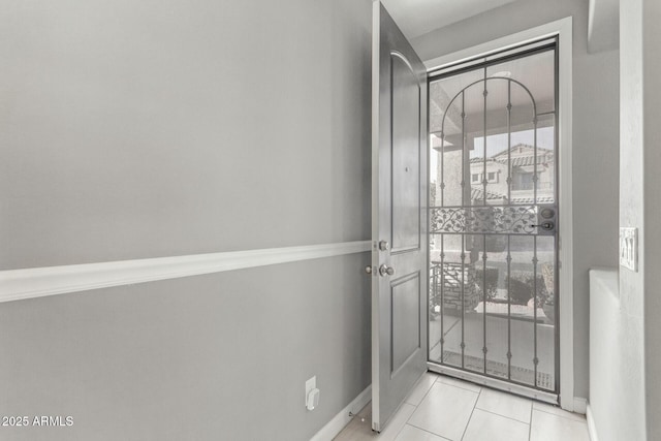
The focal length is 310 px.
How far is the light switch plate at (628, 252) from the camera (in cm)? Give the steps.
Edges: (628, 226), (628, 269)
True span: about 9.8 cm
Apparent span = 269 - 226 = 43 px
Distance = focal length * true span / apparent span = 310 * 9.8 / 43 = 70.7 cm
